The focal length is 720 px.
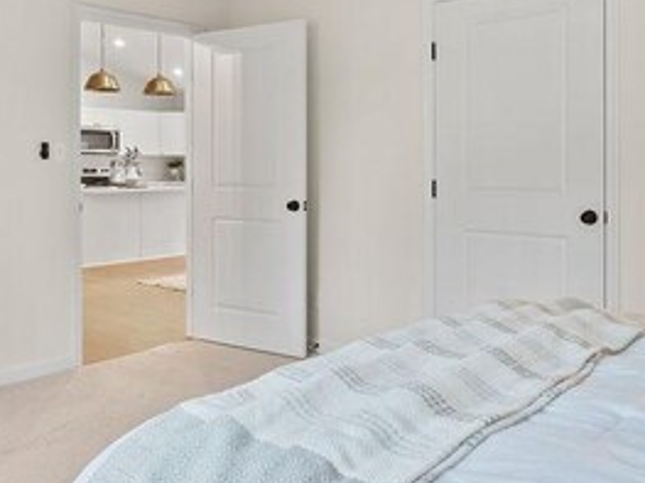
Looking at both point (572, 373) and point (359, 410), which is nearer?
point (359, 410)

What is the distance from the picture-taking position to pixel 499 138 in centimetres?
363

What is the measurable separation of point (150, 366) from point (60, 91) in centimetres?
163

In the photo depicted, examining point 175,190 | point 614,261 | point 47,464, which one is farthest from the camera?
point 175,190

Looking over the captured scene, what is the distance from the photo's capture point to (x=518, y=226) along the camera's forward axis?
11.9 feet

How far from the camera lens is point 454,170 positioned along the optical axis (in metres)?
3.79

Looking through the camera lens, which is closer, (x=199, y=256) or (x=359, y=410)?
(x=359, y=410)

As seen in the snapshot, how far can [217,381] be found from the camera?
12.5 feet

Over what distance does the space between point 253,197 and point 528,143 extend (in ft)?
5.53

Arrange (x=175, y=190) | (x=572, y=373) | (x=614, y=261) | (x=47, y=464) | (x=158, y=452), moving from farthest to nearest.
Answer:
(x=175, y=190)
(x=614, y=261)
(x=47, y=464)
(x=572, y=373)
(x=158, y=452)

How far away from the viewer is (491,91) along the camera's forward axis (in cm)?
364

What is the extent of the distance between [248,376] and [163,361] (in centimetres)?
58

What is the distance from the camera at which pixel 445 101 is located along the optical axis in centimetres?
379

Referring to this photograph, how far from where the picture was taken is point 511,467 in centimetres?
108

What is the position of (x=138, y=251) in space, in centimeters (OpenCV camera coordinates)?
(-216, 9, 827)

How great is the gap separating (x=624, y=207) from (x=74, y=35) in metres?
2.94

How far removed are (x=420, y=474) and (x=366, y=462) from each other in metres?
0.08

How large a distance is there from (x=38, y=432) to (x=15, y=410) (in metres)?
0.33

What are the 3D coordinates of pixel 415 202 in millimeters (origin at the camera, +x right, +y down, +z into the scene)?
(489, -228, 3942)

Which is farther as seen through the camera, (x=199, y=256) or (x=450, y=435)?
(x=199, y=256)

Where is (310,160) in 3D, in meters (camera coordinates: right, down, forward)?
(-0.09, -0.51, 4.37)

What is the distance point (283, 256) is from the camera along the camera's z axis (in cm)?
434

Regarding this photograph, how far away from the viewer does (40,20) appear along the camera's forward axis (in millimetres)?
3674
